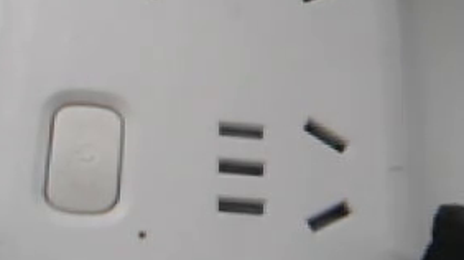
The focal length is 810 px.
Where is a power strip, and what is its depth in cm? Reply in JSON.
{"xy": [190, 211], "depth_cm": 11.4}
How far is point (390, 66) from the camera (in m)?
0.13
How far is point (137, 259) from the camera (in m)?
0.11
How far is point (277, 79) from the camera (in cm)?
12.5
